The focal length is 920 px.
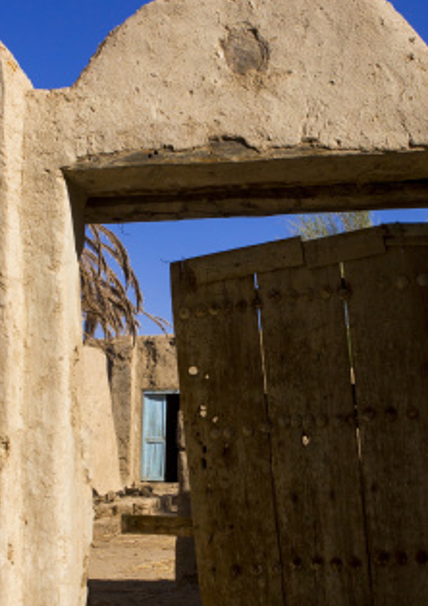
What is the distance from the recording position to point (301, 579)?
11.0 feet

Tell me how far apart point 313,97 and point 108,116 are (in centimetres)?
67

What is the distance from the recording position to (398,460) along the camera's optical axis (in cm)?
331

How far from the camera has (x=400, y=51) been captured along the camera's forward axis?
2996 millimetres

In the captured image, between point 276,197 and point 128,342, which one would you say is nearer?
point 276,197

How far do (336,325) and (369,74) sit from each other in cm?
94

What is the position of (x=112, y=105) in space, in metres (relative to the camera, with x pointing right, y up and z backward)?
(-0.33, 0.64, -3.04)

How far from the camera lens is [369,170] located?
122 inches

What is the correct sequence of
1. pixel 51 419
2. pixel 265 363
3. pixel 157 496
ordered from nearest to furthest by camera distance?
pixel 51 419 → pixel 265 363 → pixel 157 496

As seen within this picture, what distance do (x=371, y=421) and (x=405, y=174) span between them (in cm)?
90

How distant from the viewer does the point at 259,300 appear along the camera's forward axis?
3.54 metres

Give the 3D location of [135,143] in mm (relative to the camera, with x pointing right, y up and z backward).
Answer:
(-249, 511, -2999)

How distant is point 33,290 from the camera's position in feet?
9.81

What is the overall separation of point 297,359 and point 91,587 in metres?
3.74

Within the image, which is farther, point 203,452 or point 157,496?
point 157,496

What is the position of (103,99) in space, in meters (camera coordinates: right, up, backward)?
(-0.36, 0.66, -3.05)

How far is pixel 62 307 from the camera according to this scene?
2971mm

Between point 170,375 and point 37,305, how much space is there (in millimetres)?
9345

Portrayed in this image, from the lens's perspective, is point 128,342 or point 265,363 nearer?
point 265,363

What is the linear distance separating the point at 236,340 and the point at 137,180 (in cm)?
76

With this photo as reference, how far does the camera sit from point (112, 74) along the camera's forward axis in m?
3.07

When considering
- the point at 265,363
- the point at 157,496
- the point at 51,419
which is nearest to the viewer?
the point at 51,419

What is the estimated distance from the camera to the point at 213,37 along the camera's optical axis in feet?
10.0
